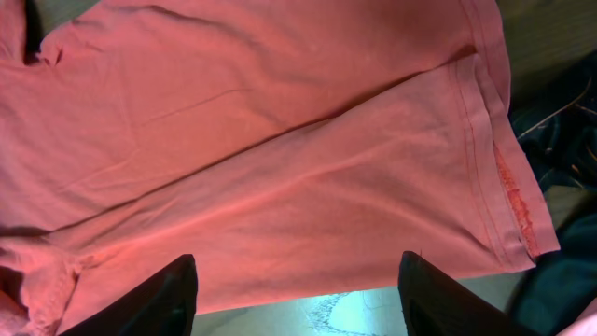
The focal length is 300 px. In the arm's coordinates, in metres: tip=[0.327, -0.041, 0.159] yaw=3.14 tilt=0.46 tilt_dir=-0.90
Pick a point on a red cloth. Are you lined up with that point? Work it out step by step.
Red cloth: at (272, 136)
Spot straight below the gripper: (355, 193)
Offset right in the picture ≈ -0.075 m
Offset up in the picture ≈ 0.048 m
Picture right, in the arm's axes = (cos(yaw), sin(yaw)) = (cos(3.14), sin(3.14)) = (-1.000, 0.002)
Picture up, in the arm's axes = (-sin(yaw), cos(yaw)) = (-0.002, -1.000)
Move = offset right * picture right + offset up * picture up = -0.075 * (-1.000, 0.002) + 0.048 * (-0.002, -1.000) = (0.075, -0.048) m
Goal = tip + move = (0.327, -0.041) + (0.075, -0.048) = (0.402, -0.089) m
Distance to move = sqrt(0.075^2 + (-0.048)^2) = 0.089 m
Lined up (within 0.02 m)? 0.089 >= 0.02, so no
